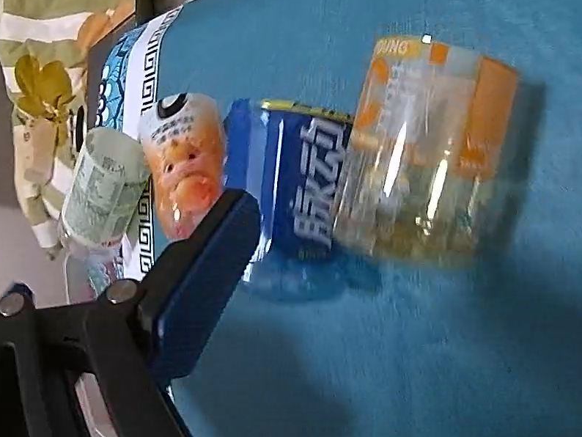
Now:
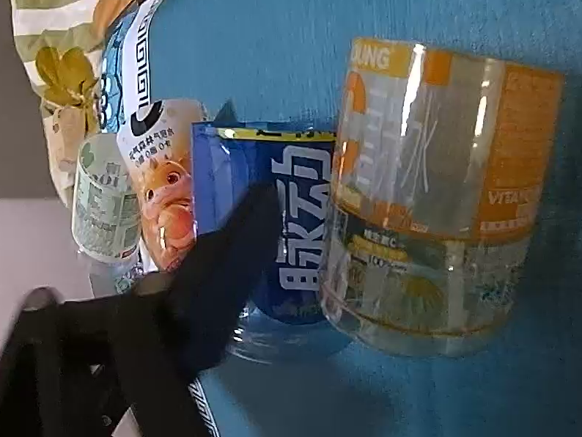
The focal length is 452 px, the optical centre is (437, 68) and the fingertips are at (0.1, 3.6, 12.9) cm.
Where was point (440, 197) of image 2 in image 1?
[435, 142]
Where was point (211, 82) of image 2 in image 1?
[225, 85]
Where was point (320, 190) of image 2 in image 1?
[333, 157]
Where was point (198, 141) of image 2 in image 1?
[233, 115]
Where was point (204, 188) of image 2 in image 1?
[237, 150]
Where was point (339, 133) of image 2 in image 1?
[360, 105]
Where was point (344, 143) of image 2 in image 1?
[366, 108]
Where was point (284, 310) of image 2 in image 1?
[293, 254]
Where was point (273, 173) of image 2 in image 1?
[301, 137]
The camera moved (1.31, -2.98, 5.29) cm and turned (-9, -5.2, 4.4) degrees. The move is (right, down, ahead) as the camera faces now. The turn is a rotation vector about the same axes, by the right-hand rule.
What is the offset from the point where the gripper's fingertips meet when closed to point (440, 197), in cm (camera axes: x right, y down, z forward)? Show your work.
Match in image 1: (435, 142)
Lens distortion: small
Corrected for the turn = (435, 142) rotated by (9, 5.2, -4.4) degrees = (479, 69)
Parallax in y = 69 - 197 = -128 px
Pixels from centre = 69 - 68 = 1 px
Depth = (focal length * move down - pixels from centre * move ahead) / parallax = (452 * (-2.98) - 1 * 5.29) / (-128) = (-1346.96 - 5.29) / (-128) = -1352.25 / (-128) = 10.6 cm
Right of the camera = (x - centre x) * depth / focal length = (440 - 437) * 10.6 / 452 = 0.1 cm
Down from the camera = (y - centre y) * depth / focal length = (197 - 68) * 10.6 / 452 = 3.0 cm
Offset = (right, down, depth) - fingertips = (0.1, 3.0, 10.6) - (0.1, 3.6, 12.9) = (0.0, -0.6, -2.3) cm
Between the fingers? maybe
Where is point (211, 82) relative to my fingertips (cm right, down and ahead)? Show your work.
Match in image 1: (225, 85)
Lens distortion: large, but it mostly cancels out here
Corrected for the turn = (225, 85) rotated by (9, 5.2, -4.4) degrees = (272, 29)
Parallax in x = 272 - 211 = 61 px
Pixels from centre = 272 - 437 = -165 px
Depth = (focal length * move right - pixels from centre * move ahead) / parallax = (452 * 1.31 - (-165) * 5.29) / 61 = (592.12 - (-872.85)) / 61 = 1464.97 / 61 = 24.0 cm
Right of the camera ~ -13.2 cm
Down from the camera ~ 0.8 cm
Offset = (right, down, depth) - fingertips = (-13.2, 0.8, 24.0) - (0.1, 3.6, 12.9) = (-13.3, -2.8, 11.1) cm
Between the fingers? no
